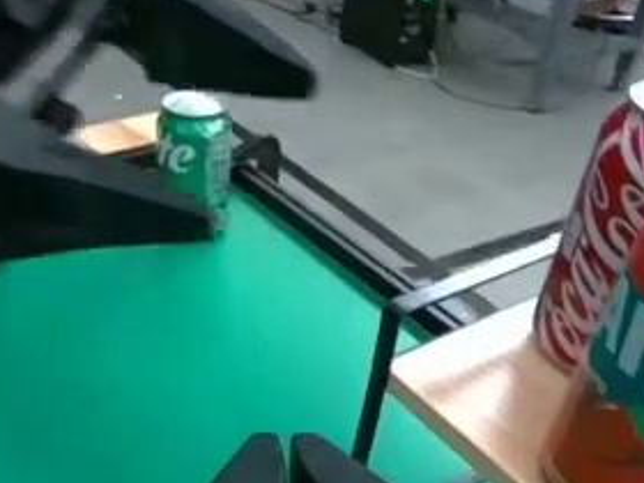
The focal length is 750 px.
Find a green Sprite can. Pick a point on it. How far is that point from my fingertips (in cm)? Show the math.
Where the fingertips would meet: at (300, 469), depth: about 10.9 cm
Green Sprite can: at (194, 127), depth: about 62.4 cm
Forward = object depth - fingertip depth = 62.4 - 10.9 = 51.5 cm
Right of the fingertips: about -3.8 cm
Down from the fingertips: about -19.7 cm
Distance = sqrt(forward^2 + right^2 + down^2) = sqrt(51.5^2 + (-3.8)^2 + (-19.7)^2) = 55.3 cm
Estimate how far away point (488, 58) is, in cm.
346.6
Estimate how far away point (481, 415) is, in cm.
32.2
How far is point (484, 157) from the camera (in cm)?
275.3
